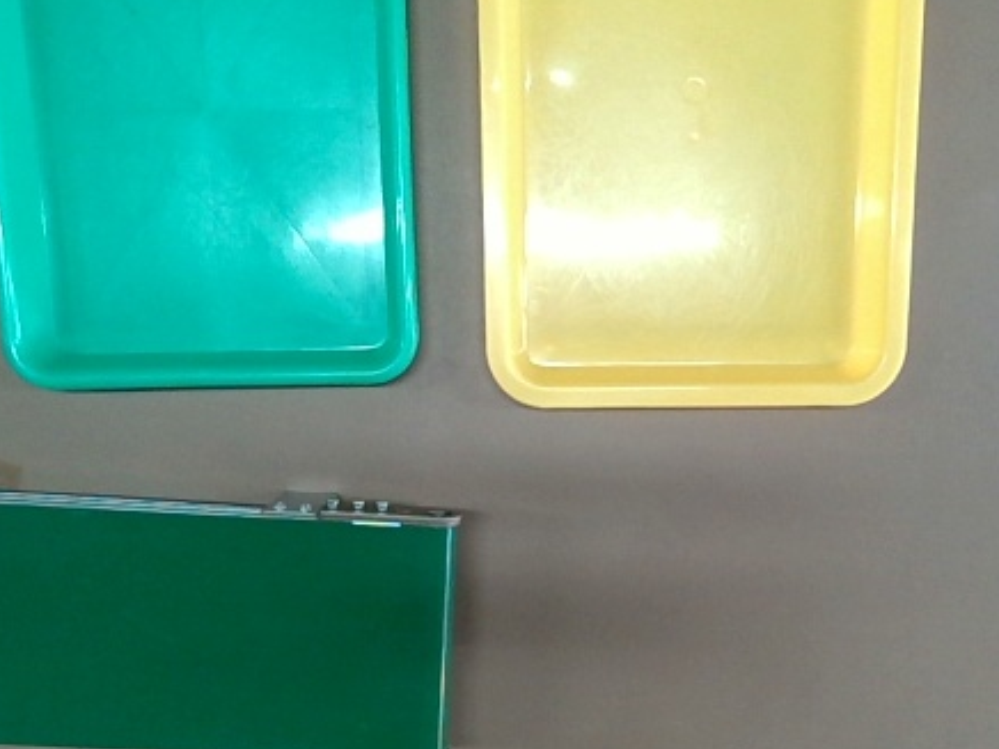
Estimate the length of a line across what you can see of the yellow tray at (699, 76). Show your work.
Real size ≈ 26.4 cm
Opposite edges: (484, 161), (913, 161)
Size in pixels = 913 − 484 = 429 px
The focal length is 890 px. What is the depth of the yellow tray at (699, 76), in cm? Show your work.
Distance from the camera = focal length × real size / size in pixels = 890 × 26.4 / 429 = 54.8 cm
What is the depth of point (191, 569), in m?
0.52
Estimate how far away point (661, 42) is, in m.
0.55
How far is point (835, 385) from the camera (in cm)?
56.7
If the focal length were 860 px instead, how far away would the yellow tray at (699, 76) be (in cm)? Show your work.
Distance from the camera = focal length × real size / size in pixels = 860 × 26.4 / 429 = 52.9 cm
